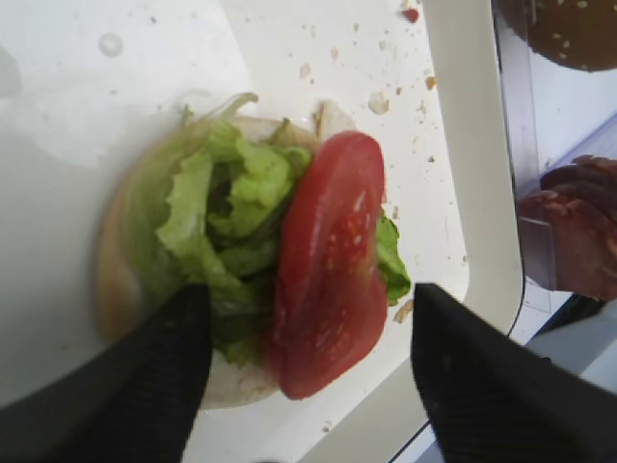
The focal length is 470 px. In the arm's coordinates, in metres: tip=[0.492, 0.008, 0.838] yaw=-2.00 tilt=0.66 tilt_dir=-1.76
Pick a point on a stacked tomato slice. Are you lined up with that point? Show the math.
Stacked tomato slice: at (329, 265)
Going straight down, the gripper lands at: (308, 315)
Gap right in the picture ≈ 0.008 m
Gap up in the picture ≈ 0.011 m
Picture right, in the arm's axes = (cos(yaw), sin(yaw)) = (cos(-2.00), sin(-2.00)) = (-0.416, -0.909)
Picture up, in the arm's axes = (-sin(yaw), cos(yaw)) = (0.909, -0.416)
Move = gap right · picture right + gap up · picture up = 0.008 · (-0.416, -0.909) + 0.011 · (0.909, -0.416) = (0.007, -0.012) m
New position = tip + move = (0.492, 0.008) + (0.007, -0.012) = (0.499, -0.004) m
Distance to move = √(0.007² + (-0.012)²) = 0.014 m
Lined up (within 0.02 m)? 0.014 < 0.02, so yes
